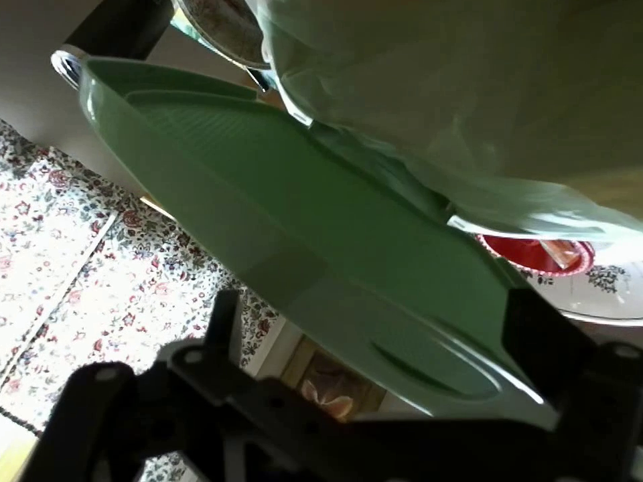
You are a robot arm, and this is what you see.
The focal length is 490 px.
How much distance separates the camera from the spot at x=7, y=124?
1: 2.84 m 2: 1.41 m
2: 1.41 m
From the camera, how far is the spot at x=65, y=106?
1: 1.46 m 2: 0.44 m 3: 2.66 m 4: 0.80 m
1: 1.46 m
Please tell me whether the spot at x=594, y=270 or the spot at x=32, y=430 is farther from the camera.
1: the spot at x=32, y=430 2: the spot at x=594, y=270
1: the spot at x=32, y=430
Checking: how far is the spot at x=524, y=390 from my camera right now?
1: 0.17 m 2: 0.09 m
1: 0.17 m
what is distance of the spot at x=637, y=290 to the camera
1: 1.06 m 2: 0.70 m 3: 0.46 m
2: 0.70 m
